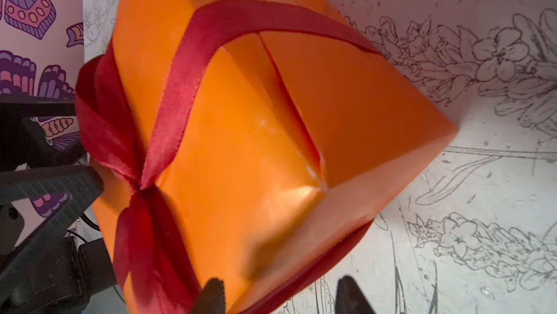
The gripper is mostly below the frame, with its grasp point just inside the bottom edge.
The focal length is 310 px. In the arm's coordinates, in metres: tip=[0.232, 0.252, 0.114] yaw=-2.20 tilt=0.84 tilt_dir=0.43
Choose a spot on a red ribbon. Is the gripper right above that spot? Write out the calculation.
Red ribbon: at (151, 256)
Where the gripper would land: (418, 204)
Offset right in the picture ≈ -0.059 m
Offset up in the picture ≈ -0.005 m
Picture right, in the arm's axes = (cos(yaw), sin(yaw)) = (cos(-2.20), sin(-2.20)) = (-0.589, -0.808)
Picture up, in the arm's axes = (-sin(yaw), cos(yaw)) = (0.808, -0.589)
Move = offset right × picture right + offset up × picture up = -0.059 × (-0.589, -0.808) + (-0.005) × (0.808, -0.589) = (0.031, 0.051) m
Target = tip + move = (0.232, 0.252) + (0.031, 0.051) = (0.263, 0.303) m
Length of the move = √(0.031² + 0.051²) = 0.060 m
Lined up (within 0.02 m)? 0.060 ≥ 0.02, so no
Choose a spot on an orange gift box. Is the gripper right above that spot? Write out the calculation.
Orange gift box: at (312, 132)
Where the gripper would land: (418, 204)
Offset right in the picture ≈ 0.008 m, ignoring height (the point only appears left of the landing spot because of the viewpoint)
Offset up in the picture ≈ 0.048 m
Picture right, in the arm's axes = (cos(yaw), sin(yaw)) = (cos(-2.20), sin(-2.20)) = (-0.589, -0.808)
Picture up, in the arm's axes = (-sin(yaw), cos(yaw)) = (0.808, -0.589)
Move = offset right × picture right + offset up × picture up = 0.008 × (-0.589, -0.808) + 0.048 × (0.808, -0.589) = (0.034, -0.035) m
Target = tip + move = (0.232, 0.252) + (0.034, -0.035) = (0.266, 0.217) m
Length of the move = √(0.034² + (-0.035)²) = 0.049 m
Lined up (within 0.02 m)? 0.049 ≥ 0.02, so no
